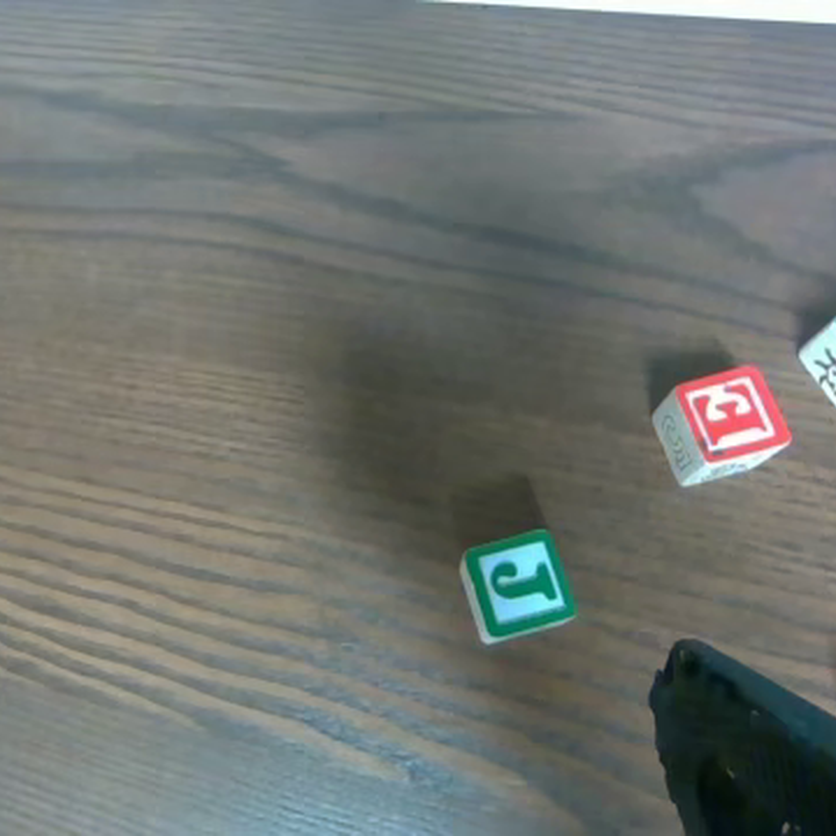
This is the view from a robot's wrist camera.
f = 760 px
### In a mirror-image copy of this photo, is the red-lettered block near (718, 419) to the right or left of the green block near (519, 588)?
Left

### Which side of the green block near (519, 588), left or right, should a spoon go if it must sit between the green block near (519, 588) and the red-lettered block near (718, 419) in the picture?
Right

